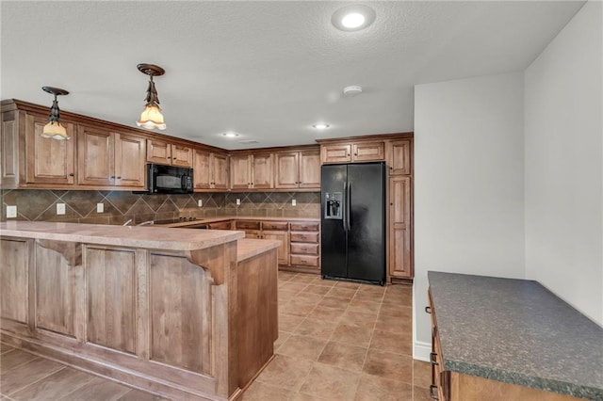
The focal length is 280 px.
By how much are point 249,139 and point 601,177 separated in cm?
393

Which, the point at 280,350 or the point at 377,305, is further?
the point at 377,305

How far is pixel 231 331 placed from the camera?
1698mm

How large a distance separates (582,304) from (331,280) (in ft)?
10.5

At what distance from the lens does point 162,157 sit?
402cm

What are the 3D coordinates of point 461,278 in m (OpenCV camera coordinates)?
(1.07, 0.52, 1.89)

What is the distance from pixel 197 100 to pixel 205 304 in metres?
1.81

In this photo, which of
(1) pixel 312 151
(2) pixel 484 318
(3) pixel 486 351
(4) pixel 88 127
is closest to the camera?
(3) pixel 486 351

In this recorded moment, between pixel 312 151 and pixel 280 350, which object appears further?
pixel 312 151

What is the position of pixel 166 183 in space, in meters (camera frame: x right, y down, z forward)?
(-1.90, -0.24, 3.97)

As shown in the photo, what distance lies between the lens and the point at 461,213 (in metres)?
2.05

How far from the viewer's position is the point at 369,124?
354cm

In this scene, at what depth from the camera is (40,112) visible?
2.71 metres

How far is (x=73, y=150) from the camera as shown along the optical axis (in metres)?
2.99

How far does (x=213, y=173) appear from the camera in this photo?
5.04 meters

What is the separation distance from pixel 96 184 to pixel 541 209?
4056mm

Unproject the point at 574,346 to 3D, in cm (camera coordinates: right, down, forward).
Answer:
(101, 54, 104)

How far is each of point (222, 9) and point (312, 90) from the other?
1.17 meters

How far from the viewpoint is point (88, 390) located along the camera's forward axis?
6.07 ft

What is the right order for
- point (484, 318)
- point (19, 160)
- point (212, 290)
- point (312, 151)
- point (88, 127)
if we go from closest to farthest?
point (484, 318) < point (212, 290) < point (19, 160) < point (88, 127) < point (312, 151)

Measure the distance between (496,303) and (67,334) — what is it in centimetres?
291

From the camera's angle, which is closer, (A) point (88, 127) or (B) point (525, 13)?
(B) point (525, 13)

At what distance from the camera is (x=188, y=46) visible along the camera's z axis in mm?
1627
